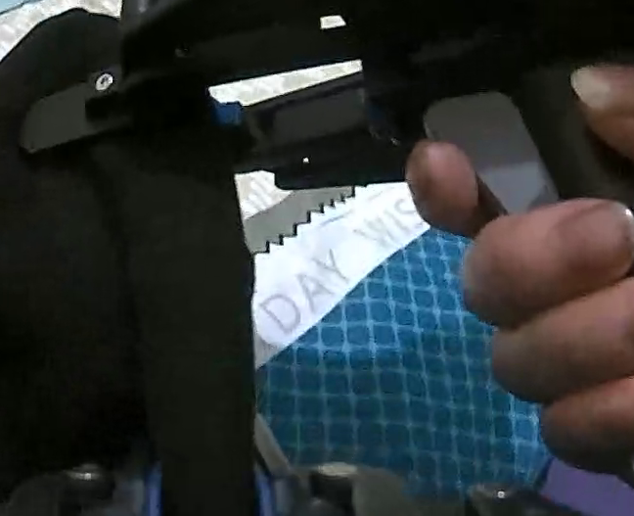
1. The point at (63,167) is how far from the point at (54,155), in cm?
I'd say 0.5 cm.
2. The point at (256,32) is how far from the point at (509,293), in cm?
I'd say 7.7 cm.
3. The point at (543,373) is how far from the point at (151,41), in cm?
I'd say 11.3 cm.
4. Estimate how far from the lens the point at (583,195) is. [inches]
It's 5.6 in away.
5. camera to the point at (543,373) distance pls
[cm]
About 14.0 cm.
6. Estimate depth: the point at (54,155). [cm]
I'd estimate 18.0 cm.
